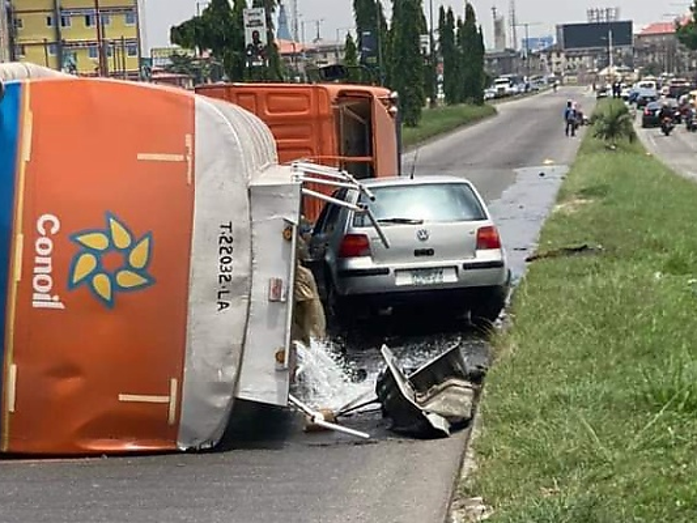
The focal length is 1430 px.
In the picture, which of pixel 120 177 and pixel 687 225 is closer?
pixel 120 177

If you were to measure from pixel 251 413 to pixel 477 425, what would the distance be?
2.04 meters

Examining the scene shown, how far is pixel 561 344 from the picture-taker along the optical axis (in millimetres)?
10620

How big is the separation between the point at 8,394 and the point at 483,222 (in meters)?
6.10

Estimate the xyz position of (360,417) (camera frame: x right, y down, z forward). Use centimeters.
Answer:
(8, 108, 990)

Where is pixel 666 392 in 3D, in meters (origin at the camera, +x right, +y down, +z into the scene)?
(1.83, 0.76, 8.25)

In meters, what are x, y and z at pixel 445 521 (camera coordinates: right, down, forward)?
(0.47, 1.25, 6.89)

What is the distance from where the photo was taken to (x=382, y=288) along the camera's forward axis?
43.4 feet

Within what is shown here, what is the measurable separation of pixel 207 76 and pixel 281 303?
41.8 m

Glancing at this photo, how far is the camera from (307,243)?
14.1 m

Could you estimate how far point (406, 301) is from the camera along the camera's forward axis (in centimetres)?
1339

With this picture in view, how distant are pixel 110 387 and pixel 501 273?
19.0ft

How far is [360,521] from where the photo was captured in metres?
7.11

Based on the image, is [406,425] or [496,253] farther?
[496,253]

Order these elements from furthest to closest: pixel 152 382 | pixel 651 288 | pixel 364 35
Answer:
pixel 364 35
pixel 651 288
pixel 152 382

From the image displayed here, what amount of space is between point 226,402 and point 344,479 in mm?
1030

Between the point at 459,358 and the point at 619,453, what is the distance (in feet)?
10.6

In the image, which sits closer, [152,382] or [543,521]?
[543,521]

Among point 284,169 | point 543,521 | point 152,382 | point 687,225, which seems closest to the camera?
point 543,521

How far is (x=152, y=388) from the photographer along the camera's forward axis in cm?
857

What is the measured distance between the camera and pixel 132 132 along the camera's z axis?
8679 mm

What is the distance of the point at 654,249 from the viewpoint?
56.3ft

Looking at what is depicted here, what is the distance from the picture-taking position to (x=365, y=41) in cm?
6188
